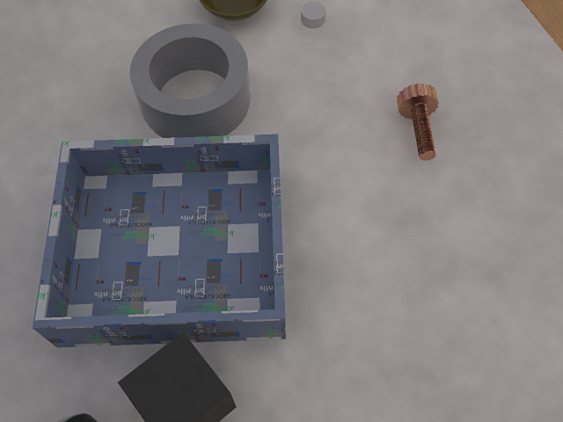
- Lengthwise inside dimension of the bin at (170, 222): 17.4 cm
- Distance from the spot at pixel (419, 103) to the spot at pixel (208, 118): 20.1 cm
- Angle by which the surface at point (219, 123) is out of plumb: 0 deg
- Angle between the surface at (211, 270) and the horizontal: 0 deg
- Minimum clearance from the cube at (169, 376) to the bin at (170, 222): 0.8 cm
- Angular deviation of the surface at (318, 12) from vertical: 89 deg
